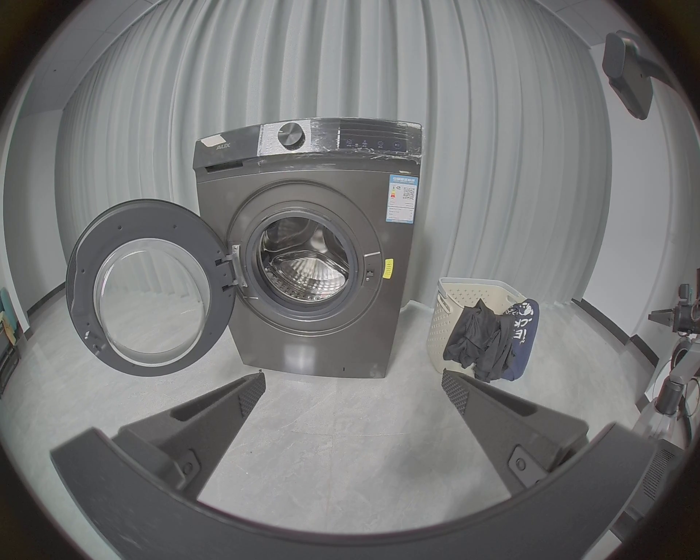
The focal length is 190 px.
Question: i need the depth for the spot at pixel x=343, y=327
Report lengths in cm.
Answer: Roughly 57.8 centimetres from the viewpoint.

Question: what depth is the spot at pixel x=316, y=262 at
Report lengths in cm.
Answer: Estimated at 81.2 centimetres.

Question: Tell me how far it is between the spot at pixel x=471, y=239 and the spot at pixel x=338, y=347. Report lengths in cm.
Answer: The distance is about 94.8 centimetres.

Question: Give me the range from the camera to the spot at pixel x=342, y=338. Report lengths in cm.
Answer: It's about 59.4 centimetres away.

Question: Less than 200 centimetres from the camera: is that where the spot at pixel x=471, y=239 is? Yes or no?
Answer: yes

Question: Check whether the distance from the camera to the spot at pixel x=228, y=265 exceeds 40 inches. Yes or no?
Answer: no

